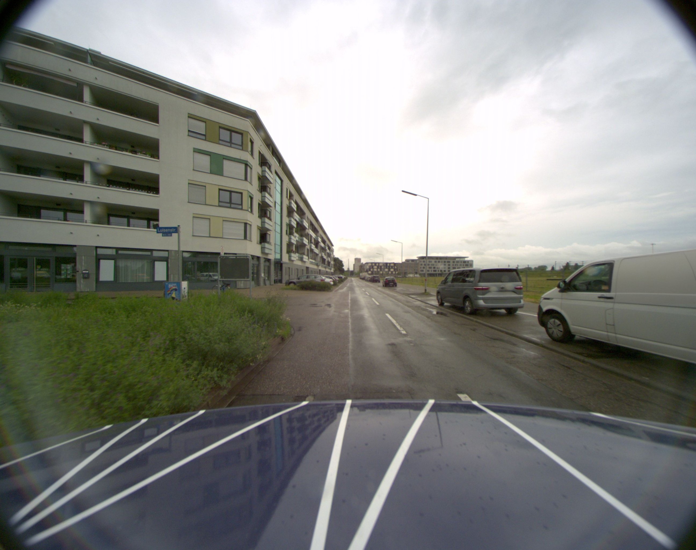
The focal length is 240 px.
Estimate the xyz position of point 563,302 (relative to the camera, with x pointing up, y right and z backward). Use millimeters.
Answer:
(-556, 4841, -5532)

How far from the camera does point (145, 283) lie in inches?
756

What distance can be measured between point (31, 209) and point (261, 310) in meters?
26.5

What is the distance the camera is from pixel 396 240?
50715 mm

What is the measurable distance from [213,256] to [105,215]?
8.44 m

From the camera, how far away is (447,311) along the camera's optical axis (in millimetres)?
11478

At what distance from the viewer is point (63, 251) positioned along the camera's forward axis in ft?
55.3

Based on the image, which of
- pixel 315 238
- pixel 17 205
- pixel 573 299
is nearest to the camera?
pixel 573 299

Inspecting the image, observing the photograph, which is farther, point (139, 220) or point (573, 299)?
point (139, 220)

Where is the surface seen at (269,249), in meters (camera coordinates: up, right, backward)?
(3.23, -9.03, -27.68)

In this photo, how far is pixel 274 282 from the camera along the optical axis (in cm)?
3110

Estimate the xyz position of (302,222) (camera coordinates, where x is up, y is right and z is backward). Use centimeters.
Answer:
(1080, -925, -4805)

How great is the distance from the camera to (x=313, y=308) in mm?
11962

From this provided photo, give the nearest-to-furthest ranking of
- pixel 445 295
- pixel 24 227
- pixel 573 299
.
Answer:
pixel 573 299
pixel 445 295
pixel 24 227

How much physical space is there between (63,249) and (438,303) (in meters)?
25.0

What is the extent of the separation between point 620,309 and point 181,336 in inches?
282

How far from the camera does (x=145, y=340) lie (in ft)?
11.1

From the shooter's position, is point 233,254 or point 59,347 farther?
point 233,254

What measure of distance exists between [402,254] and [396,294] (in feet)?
101

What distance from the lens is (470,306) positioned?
31.9 feet

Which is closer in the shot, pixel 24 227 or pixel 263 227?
pixel 24 227

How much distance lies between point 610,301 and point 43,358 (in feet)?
26.5

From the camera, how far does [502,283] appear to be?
29.9 feet
